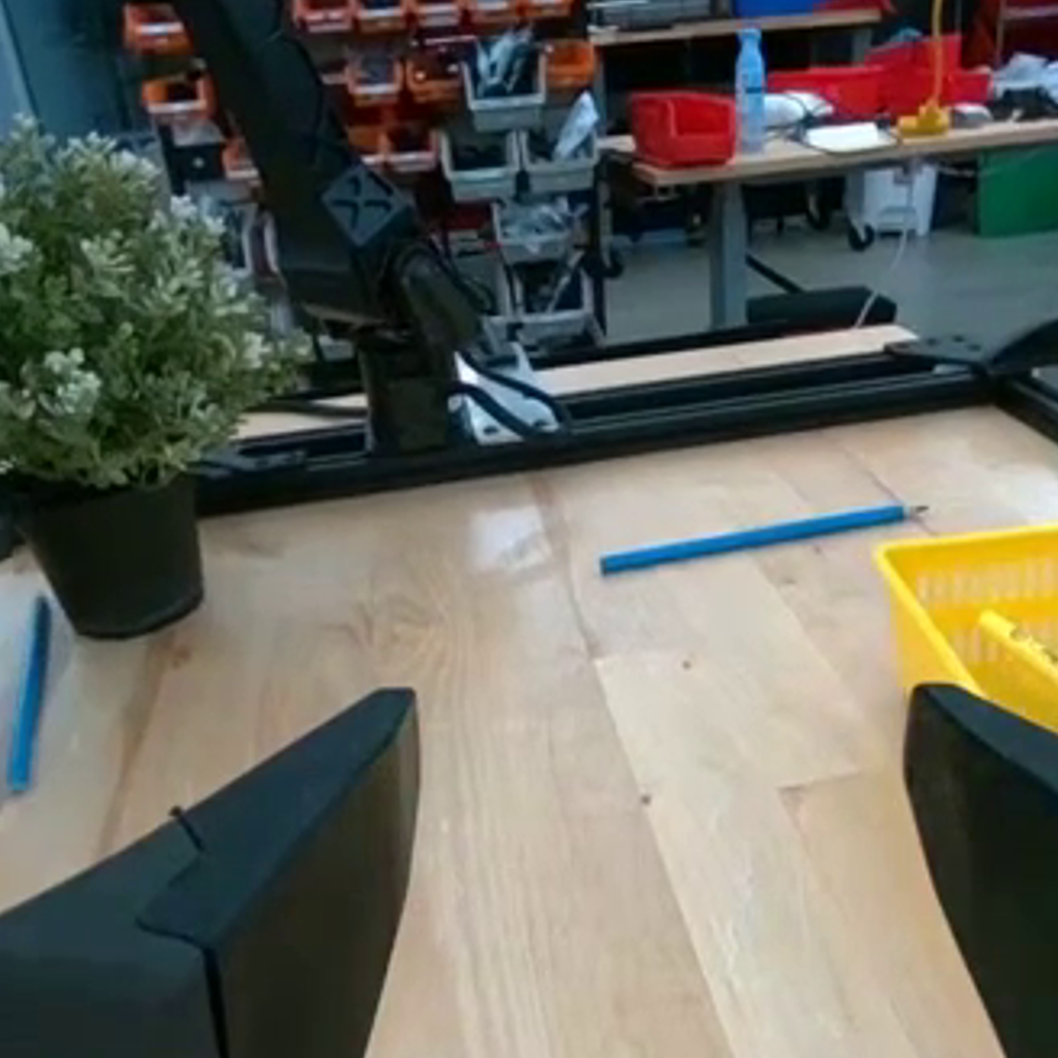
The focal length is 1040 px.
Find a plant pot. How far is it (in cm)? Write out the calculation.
Location: (114, 533)
Edge pixels: (46, 572), (199, 550)
Span in the image = sqrt((199 - 46)^2 + (572 - 550)^2) = 155 px
Real span: about 6.7 cm
Distance = focal length * real span / span in the image = 1040 * 6.7 / 155 = 45.0 cm
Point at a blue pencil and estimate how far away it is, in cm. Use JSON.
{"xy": [888, 514], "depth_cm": 53.7}
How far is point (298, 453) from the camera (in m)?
0.639
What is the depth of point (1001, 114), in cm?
249.4
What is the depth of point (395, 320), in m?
0.581
